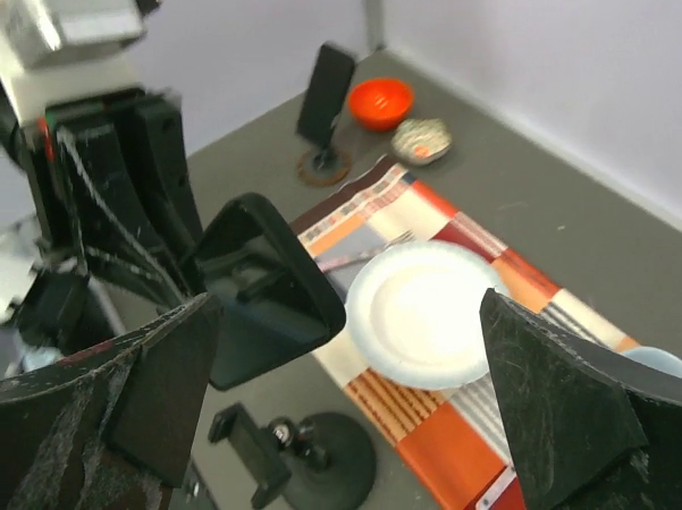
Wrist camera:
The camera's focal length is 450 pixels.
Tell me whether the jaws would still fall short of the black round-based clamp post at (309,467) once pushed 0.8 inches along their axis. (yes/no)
Yes

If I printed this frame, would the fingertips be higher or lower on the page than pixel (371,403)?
Higher

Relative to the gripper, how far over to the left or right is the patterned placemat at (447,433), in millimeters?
101 to the right

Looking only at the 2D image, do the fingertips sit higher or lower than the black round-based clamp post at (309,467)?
Higher

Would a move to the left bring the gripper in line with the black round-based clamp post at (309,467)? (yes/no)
Yes

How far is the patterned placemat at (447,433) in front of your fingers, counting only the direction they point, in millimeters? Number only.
77

